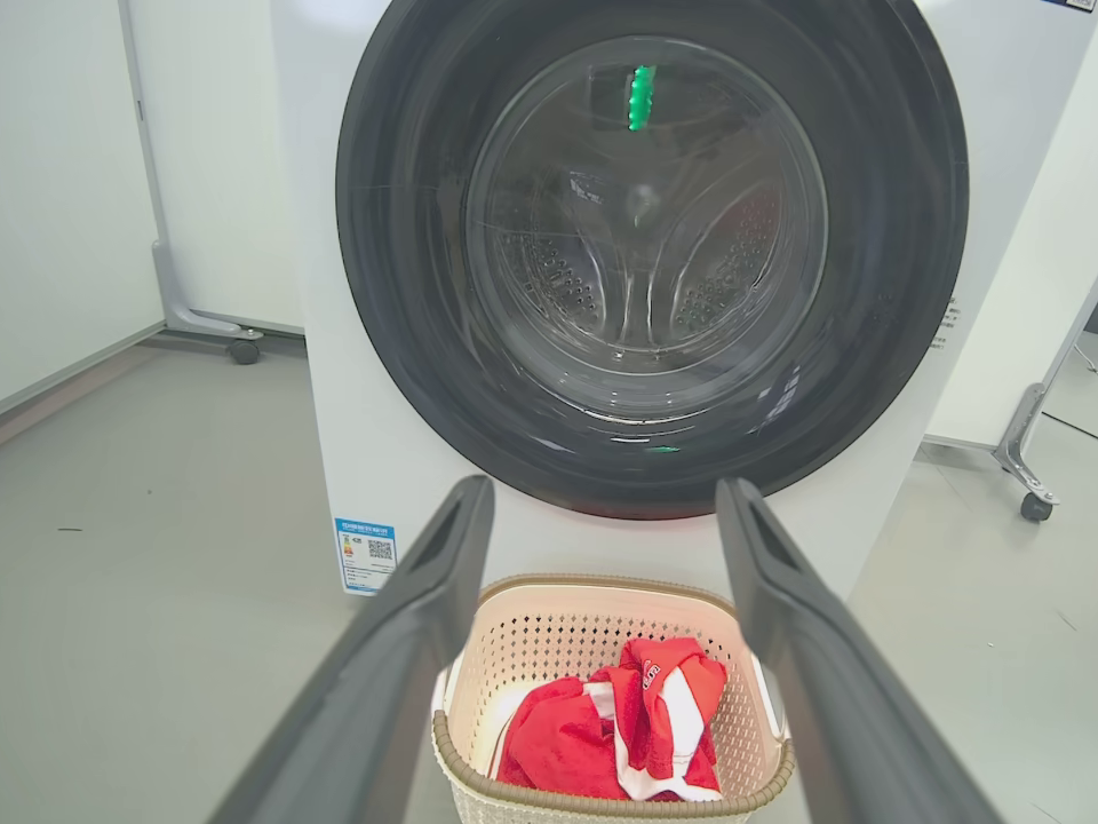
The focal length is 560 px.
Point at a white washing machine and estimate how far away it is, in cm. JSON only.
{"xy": [657, 204], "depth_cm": 48.4}
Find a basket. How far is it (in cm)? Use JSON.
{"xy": [555, 625], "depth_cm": 60.0}
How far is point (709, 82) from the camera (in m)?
0.420
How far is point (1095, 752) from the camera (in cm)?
65.7
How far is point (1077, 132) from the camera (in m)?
0.889
